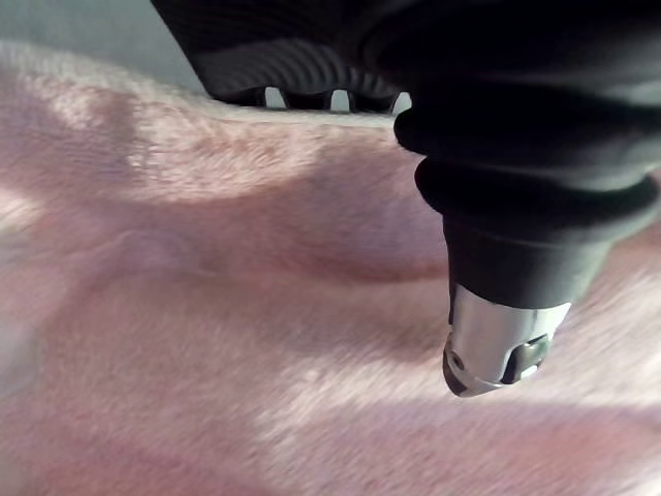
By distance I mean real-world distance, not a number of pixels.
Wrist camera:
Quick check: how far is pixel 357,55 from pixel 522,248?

0.050 meters

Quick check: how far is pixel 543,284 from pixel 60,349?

0.175 meters

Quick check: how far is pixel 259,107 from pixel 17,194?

0.115 meters

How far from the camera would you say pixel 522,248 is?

0.062 meters

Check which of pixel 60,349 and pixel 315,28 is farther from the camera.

pixel 60,349

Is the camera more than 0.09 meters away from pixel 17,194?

yes

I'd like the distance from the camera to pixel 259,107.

0.100 meters

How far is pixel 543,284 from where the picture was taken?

0.065 meters

